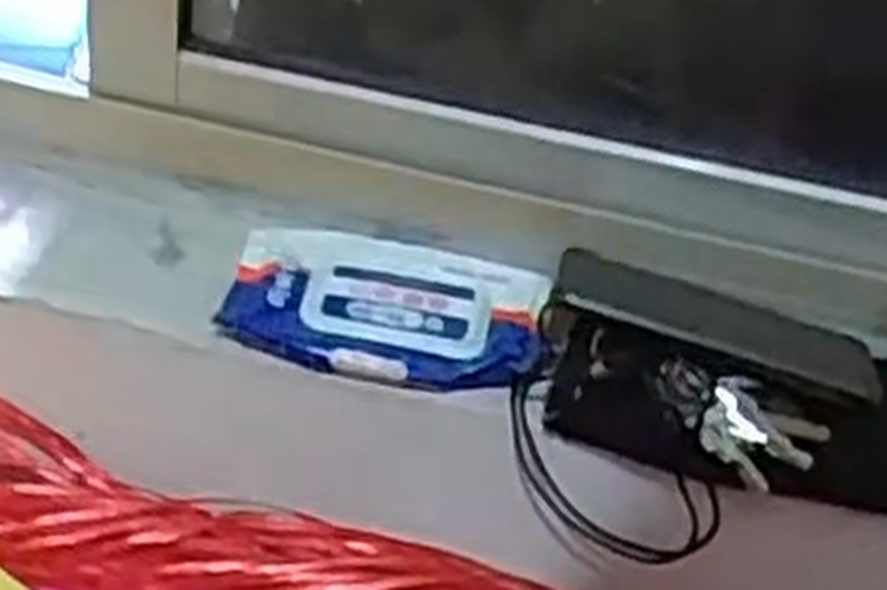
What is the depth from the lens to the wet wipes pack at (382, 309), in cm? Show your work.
Edge pixels: (228, 287), (542, 347)
Actual size parallel to the image plane ≈ 17.5 cm
Apparent size = √((542 − 228)² + (347 − 287)²) = 320 px
Focal length ≈ 1480 px
Distance from the camera = focal length × actual size ÷ apparent size = 1480 × 17.5 ÷ 320 = 80.9 cm
